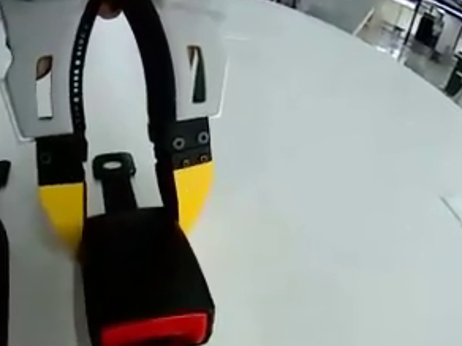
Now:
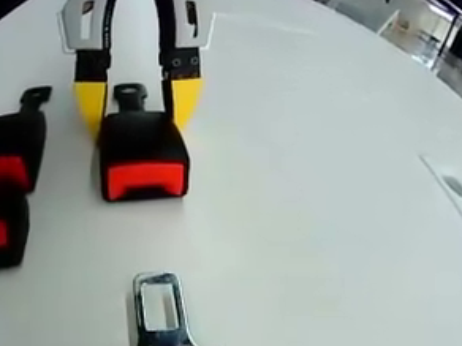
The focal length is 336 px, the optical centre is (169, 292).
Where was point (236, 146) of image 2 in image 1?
[250, 236]
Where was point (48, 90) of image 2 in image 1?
[6, 168]
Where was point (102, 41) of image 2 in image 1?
[71, 120]
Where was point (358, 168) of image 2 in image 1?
[383, 236]
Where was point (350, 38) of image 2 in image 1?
[331, 48]
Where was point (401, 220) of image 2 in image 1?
[434, 299]
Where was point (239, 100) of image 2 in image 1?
[240, 158]
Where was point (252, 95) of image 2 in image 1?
[252, 148]
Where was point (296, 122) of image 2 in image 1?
[309, 181]
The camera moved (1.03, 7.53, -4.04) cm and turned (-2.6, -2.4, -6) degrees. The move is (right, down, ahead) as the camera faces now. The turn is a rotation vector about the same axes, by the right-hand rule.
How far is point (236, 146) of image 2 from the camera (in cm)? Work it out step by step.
Match in image 1: (250, 236)
Lens distortion: too large to triangulate
Estimated depth ≈ 23.9 cm
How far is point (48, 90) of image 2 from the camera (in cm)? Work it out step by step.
Match in image 1: (6, 168)
Lens distortion: too large to triangulate
Estimated depth ≈ 25.8 cm
